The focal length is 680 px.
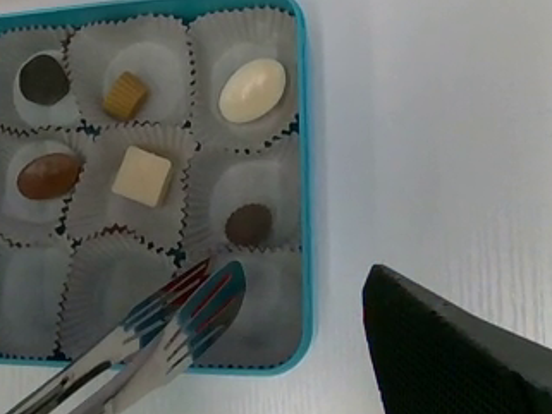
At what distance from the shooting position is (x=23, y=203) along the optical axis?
0.372 metres

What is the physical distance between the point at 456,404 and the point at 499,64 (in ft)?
0.942

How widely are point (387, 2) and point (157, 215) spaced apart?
6.64 inches

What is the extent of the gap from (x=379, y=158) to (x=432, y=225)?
43 mm

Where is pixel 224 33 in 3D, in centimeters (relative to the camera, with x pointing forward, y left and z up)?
(35.9, 2.8, 9.3)

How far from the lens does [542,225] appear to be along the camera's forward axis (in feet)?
1.152

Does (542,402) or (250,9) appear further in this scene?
(250,9)

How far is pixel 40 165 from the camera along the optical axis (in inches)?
14.29

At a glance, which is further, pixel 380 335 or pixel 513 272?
pixel 513 272

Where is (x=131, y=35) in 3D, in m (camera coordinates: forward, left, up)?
(0.368, 0.081, 0.096)

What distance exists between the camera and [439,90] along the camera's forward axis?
0.364 metres

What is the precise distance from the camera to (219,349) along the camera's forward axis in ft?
1.142

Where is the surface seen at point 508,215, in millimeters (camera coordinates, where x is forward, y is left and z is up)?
(354, -113, -4)

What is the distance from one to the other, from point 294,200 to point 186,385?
116 millimetres

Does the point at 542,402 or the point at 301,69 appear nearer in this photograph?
the point at 542,402

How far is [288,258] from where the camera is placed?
0.341 meters

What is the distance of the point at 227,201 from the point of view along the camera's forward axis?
0.358 metres

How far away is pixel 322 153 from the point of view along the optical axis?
368mm

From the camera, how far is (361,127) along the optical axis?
1.202 ft

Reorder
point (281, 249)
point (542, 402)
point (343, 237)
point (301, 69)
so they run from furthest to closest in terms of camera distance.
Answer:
point (343, 237)
point (281, 249)
point (301, 69)
point (542, 402)

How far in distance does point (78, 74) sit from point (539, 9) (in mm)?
244

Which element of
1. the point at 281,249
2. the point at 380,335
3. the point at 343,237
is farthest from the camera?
the point at 343,237

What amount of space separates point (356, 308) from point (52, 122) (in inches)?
7.85
